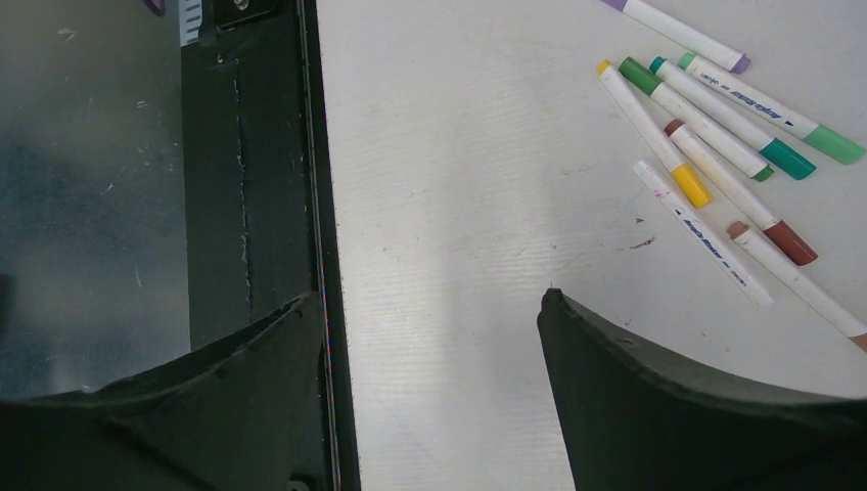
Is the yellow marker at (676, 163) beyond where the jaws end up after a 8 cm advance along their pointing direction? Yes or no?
yes
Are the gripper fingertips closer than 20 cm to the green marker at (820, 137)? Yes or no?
no
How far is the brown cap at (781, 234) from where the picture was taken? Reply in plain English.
It's roughly 27.8 cm from the lens.
